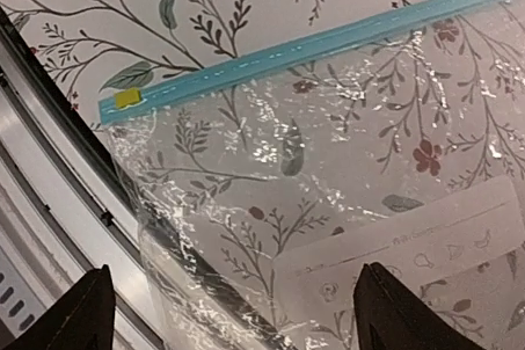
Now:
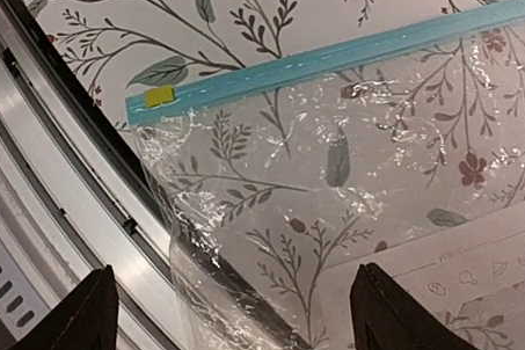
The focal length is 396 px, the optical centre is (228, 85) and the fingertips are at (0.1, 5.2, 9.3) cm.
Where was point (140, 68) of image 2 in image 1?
[111, 74]
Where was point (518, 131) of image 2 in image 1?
[475, 117]
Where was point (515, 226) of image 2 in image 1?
[470, 209]
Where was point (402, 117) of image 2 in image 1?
[353, 108]
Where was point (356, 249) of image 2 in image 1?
[313, 234]
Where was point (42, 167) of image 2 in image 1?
[28, 167]
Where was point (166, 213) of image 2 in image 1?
[135, 203]
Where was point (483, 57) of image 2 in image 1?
[435, 47]
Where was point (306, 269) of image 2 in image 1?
[267, 254]
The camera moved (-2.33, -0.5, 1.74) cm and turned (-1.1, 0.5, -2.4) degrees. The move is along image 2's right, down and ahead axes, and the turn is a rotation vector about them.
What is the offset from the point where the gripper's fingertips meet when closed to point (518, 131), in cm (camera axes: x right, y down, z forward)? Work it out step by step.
Same point in image 1: (475, 117)
Lens distortion: too large to triangulate
Depth by eye ≈ 17.3 cm
Right of the camera ≈ 15.7 cm
Down from the camera ≈ 2.5 cm
Offset = (right, down, depth) - fingertips = (15.7, 2.5, 17.3) - (0.1, 5.2, 9.3) = (15.6, -2.7, 8.0) cm
Between the fingers? no
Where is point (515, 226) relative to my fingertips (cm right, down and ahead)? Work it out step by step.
Same point in image 1: (470, 209)
Lens distortion: too large to triangulate
Depth by eye ≈ 16.2 cm
Right of the camera ≈ 15.2 cm
Down from the camera ≈ 7.5 cm
Offset = (right, down, depth) - fingertips = (15.2, 7.5, 16.2) - (0.1, 5.2, 9.3) = (15.1, 2.3, 6.9) cm
Between the fingers? no
